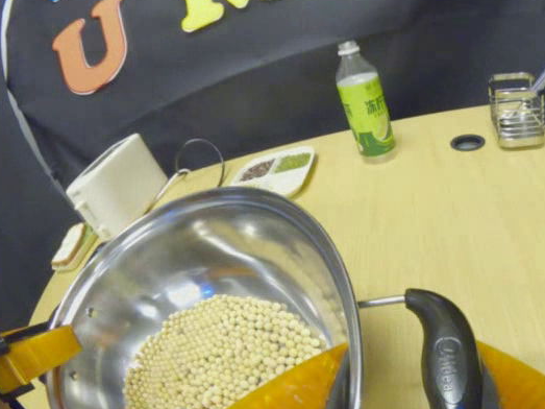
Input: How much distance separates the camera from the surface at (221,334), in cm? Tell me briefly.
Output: About 22.4 centimetres from the camera.
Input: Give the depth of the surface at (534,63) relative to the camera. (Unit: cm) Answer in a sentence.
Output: I'd estimate 51.0 centimetres.
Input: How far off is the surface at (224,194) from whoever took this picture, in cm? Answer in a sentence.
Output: It's about 24.7 centimetres away.
